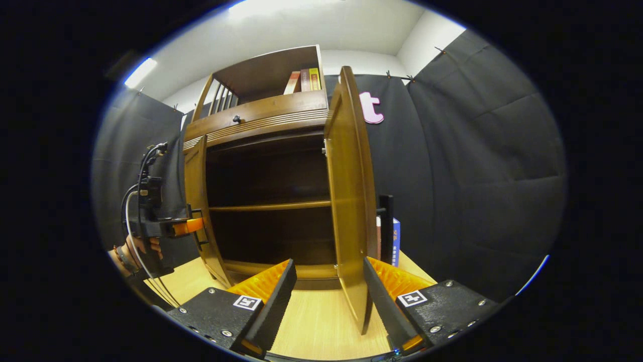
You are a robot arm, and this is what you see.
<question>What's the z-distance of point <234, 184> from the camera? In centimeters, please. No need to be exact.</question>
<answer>86</answer>
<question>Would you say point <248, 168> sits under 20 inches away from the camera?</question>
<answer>No.</answer>
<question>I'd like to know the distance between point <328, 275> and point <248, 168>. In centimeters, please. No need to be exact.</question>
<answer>75</answer>
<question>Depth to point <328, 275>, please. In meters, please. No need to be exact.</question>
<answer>0.50</answer>
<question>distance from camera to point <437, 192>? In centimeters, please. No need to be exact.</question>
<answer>84</answer>
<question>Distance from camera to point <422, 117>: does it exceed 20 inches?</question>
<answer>Yes.</answer>
